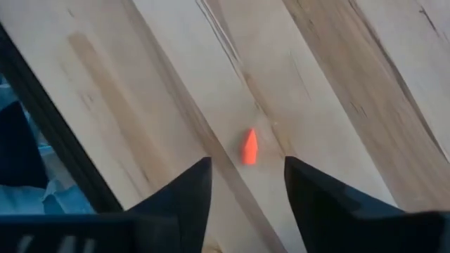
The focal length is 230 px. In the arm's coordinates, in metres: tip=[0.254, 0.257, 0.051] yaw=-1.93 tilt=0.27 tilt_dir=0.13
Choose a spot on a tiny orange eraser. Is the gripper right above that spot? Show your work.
Tiny orange eraser: pixel (249, 146)
Where the gripper would land: (254, 142)
Gap right in the picture ≈ -0.003 m
Gap up in the picture ≈ -0.002 m
Picture right, in the arm's axes = (cos(yaw), sin(yaw)) = (cos(-1.93), sin(-1.93)) = (-0.352, -0.936)
Picture up, in the arm's axes = (-sin(yaw), cos(yaw)) = (0.936, -0.352)
Move = gap right * picture right + gap up * picture up = -0.003 * (-0.352, -0.936) + (-0.002) * (0.936, -0.352) = (-0.001, 0.004) m
Target = tip + move = (0.254, 0.257) + (-0.001, 0.004) = (0.253, 0.261) m
Distance to move = sqrt((-0.001)^2 + 0.004^2) = 0.004 m
Lined up (within 0.02 m)? 0.004 < 0.02, so yes
